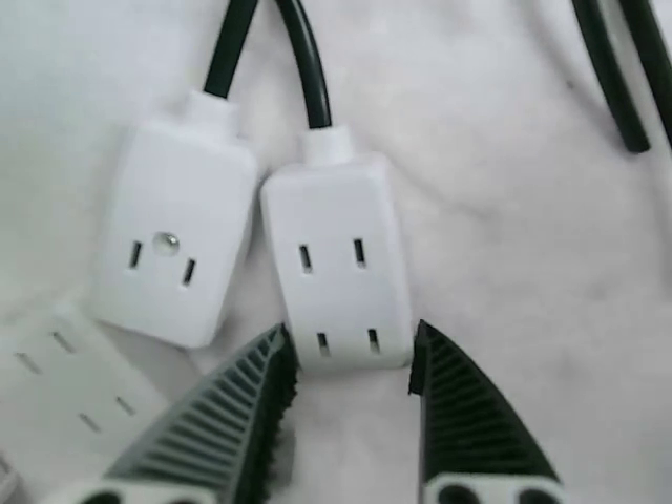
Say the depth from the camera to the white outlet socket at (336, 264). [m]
Estimated at 0.108m.

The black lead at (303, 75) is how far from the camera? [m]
I'd estimate 0.099m.

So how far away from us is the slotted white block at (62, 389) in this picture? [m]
I'd estimate 0.122m.

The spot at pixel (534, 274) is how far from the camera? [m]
Around 0.117m.

